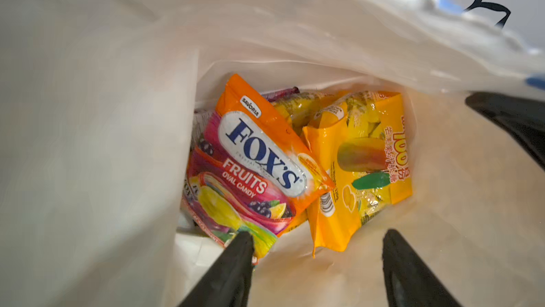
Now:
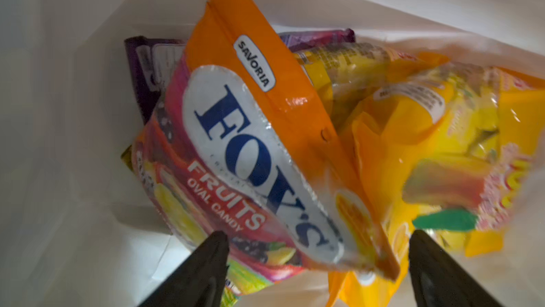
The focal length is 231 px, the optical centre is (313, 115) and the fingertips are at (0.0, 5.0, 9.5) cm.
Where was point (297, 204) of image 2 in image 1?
[281, 162]
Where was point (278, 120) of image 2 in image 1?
[265, 128]
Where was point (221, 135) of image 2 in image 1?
[240, 140]
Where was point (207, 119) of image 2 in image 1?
[232, 135]
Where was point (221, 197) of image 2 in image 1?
[241, 178]
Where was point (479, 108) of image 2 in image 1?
[366, 111]
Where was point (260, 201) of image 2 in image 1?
[263, 170]
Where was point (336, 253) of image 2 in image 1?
[304, 183]
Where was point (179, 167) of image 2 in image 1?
[218, 166]
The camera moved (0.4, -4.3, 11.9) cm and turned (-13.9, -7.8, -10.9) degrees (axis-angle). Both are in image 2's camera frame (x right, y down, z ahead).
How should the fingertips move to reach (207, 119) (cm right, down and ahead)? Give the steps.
Match in image 1: (232, 135)
Lens distortion: small
Without the rotation = (232, 135) rotated by (13.9, 7.8, 10.9) degrees = (268, 67)
Parallax in x = 268 − 207 = 61 px
Pixels from centre = 268 − 313 = -45 px
Depth = (focal length × move right − pixels from centre × move ahead) / parallax = (231 × 0.4 − (-45) × 11.9) / 61 = (92.4 − (-535.5)) / 61 = 627.9 / 61 = 10.3 cm
Right of the camera = (x − centre x) × depth / focal length = (207 − 313) × 10.3 / 231 = -4.7 cm
Down from the camera = (y − centre y) × depth / focal length = (119 − 115) × 10.3 / 231 = 0.2 cm
From the fingertips = (right, down, depth) − fingertips = (-4.7, 0.2, 10.3) − (0.0, 5.0, 9.5) = (-4.7, -4.8, 0.8) cm
If I closed now, would that point be between the fingertips? no
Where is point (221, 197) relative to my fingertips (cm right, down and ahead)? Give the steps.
Match in image 1: (241, 178)
Lens distortion: small
Without the rotation = (241, 178) rotated by (13.9, 7.8, 10.9) degrees = (271, 109)
Parallax in y = 109 − 197 = -88 px
Pixels from centre = 109 − 115 = -6 px
Depth = (focal length × move down − pixels from centre × move ahead) / parallax = (231 × (-4.3) − (-6) × 11.9) / (-88) = (-993.3 − (-71.4)) / (-88) = -921.9 / (-88) = 10.5 cm
Right of the camera ≈ -4.2 cm
Down from the camera ≈ 3.5 cm
From the fingertips = (right, down, depth) − fingertips = (-4.2, 3.5, 10.5) − (0.0, 5.0, 9.5) = (-4.2, -1.5, 1.0) cm
If I closed now, would that point be between the fingertips? no
